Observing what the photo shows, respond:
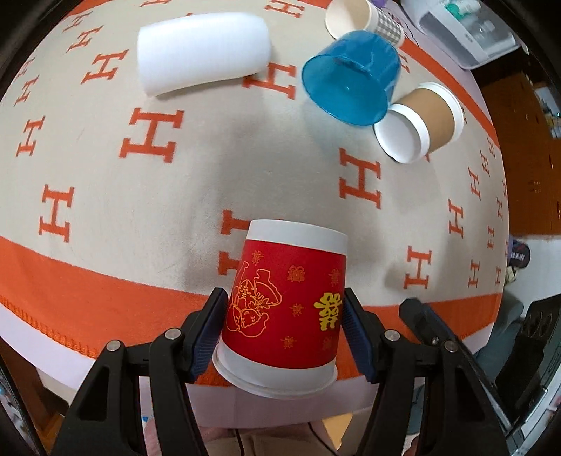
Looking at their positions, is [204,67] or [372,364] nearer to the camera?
[372,364]

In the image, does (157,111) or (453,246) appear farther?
(453,246)

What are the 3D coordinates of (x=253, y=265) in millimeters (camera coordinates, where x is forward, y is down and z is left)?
(93, 12, 11)

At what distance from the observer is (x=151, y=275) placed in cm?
12.9

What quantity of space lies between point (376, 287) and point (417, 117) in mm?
152

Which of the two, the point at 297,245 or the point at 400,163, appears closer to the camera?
the point at 297,245

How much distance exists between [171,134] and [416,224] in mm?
237

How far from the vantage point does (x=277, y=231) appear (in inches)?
3.60

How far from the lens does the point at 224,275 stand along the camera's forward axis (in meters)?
0.14

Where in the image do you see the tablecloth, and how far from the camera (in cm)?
(147, 196), 12.8 cm

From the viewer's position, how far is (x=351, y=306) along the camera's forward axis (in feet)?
0.32

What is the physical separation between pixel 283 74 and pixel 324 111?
0.170 ft

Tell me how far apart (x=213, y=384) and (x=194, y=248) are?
11.1cm

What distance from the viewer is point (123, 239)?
0.12 m

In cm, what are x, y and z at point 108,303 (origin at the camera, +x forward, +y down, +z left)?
(11.8, 4.9, 12.7)

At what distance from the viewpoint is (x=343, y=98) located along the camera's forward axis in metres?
0.16

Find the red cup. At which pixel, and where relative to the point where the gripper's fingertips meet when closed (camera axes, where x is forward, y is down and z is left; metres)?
(286,308), offset (-0.047, -0.007, -0.003)

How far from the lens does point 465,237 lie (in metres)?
0.23

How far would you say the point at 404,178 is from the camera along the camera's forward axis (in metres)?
0.19
